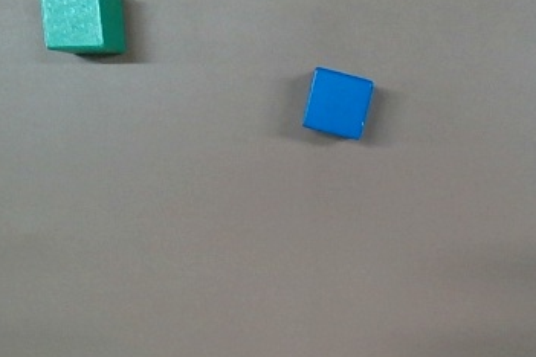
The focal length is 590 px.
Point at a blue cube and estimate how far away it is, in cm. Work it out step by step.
Position in the image: (338, 102)
Edges: (306, 96), (368, 112)
Apparent size = sqrt((368 - 306)^2 + (112 - 96)^2) = 64 px
True size ≈ 5.3 cm
Depth = focal length * true size / apparent size = 590 * 5.3 / 64 = 48.9 cm
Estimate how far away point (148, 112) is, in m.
0.539
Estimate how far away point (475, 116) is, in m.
0.538
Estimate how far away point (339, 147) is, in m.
0.546
